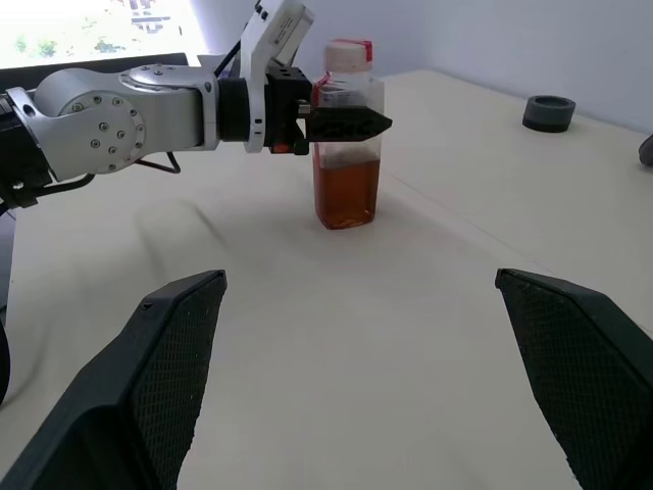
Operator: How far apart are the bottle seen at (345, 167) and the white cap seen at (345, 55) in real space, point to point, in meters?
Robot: 0.090
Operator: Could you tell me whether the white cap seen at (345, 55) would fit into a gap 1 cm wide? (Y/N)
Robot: N
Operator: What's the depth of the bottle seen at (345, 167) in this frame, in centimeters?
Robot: 34.9
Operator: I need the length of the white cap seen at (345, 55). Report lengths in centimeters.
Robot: 3.7
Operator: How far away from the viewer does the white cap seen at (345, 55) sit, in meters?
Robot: 0.300
